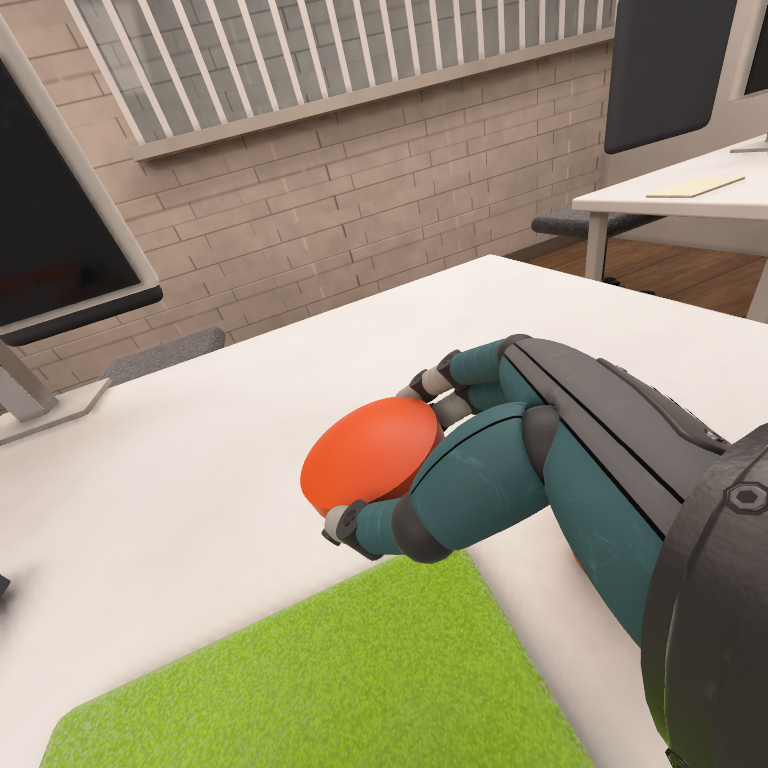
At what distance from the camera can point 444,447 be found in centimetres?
8.4

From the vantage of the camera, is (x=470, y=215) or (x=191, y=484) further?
(x=470, y=215)

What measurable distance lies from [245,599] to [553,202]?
11.191 feet

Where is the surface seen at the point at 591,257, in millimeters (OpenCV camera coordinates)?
(845, -515, 1404)

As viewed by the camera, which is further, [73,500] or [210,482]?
[73,500]

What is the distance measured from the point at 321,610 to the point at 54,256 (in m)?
0.714

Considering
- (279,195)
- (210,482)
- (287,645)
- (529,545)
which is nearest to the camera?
(287,645)

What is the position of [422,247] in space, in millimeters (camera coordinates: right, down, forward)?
(297, -1054, 2663)

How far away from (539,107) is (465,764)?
333.4cm

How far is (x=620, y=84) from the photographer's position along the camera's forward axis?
1378 millimetres

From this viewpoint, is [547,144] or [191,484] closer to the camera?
[191,484]

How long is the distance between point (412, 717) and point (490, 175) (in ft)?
10.031

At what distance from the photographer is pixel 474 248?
280.6 centimetres

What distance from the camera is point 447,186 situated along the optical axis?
2513 millimetres

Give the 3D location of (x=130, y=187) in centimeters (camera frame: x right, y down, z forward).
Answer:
(-143.9, -111.5, 195.7)

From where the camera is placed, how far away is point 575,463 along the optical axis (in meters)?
0.061

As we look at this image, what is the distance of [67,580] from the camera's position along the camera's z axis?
0.346 metres

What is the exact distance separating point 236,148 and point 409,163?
1102mm

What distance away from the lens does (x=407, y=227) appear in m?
2.556

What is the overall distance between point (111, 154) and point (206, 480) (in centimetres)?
235.5

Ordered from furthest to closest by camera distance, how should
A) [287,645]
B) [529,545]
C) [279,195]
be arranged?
[279,195] → [529,545] → [287,645]

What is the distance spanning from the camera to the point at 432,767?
0.168 metres

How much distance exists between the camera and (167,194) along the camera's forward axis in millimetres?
2024
